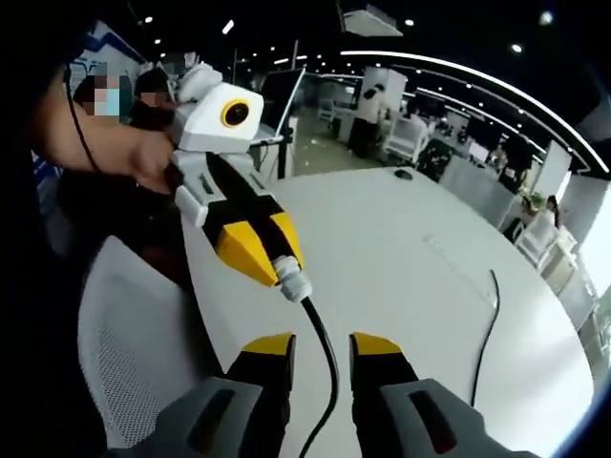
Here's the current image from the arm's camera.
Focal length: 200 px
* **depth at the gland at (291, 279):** 0.122 m
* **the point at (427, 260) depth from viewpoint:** 0.468 m
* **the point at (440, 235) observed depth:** 0.572 m
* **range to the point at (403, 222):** 0.583 m
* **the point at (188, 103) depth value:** 0.123 m
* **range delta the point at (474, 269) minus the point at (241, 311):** 0.168 m
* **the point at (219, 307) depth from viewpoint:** 0.297 m
